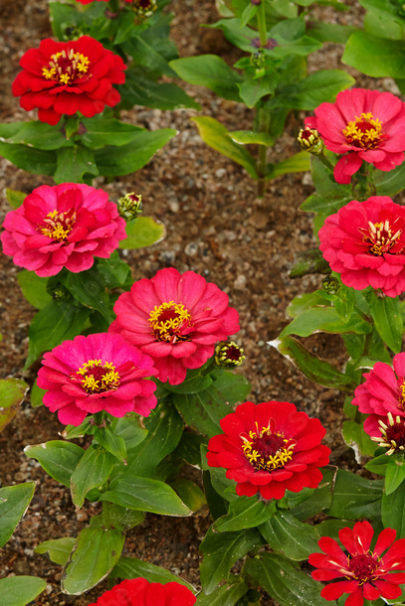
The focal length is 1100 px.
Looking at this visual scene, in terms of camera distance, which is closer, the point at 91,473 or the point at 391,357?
the point at 91,473

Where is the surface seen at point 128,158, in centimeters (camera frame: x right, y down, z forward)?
(-25, -48, 365)

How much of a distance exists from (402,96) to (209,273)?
1167 millimetres

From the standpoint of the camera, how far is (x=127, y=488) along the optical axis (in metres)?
3.05

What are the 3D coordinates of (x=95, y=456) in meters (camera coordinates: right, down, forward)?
(-0.28, 0.41, 2.91)

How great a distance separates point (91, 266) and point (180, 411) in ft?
1.64

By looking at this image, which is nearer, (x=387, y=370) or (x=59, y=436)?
(x=387, y=370)

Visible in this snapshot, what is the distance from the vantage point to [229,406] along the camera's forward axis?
3.25 m

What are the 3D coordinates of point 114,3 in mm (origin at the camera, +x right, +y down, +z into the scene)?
(-304, -1041, 3776)

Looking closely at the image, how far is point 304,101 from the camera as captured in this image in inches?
148

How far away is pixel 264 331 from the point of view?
3.88 meters

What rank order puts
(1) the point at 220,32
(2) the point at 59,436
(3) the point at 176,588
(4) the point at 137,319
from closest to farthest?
1. (3) the point at 176,588
2. (4) the point at 137,319
3. (2) the point at 59,436
4. (1) the point at 220,32

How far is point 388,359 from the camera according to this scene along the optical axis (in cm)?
339

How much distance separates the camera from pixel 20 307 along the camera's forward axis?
3964mm

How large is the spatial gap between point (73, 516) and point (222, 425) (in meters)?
0.89

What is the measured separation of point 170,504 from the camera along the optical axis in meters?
2.99

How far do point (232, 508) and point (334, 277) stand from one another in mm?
707

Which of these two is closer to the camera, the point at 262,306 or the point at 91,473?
the point at 91,473

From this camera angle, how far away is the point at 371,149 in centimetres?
311

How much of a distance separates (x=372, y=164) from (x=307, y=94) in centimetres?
71

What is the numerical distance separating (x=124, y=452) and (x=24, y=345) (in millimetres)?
1167

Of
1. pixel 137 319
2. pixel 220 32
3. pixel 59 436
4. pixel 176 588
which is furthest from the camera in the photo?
pixel 220 32

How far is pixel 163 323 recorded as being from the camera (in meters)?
2.95
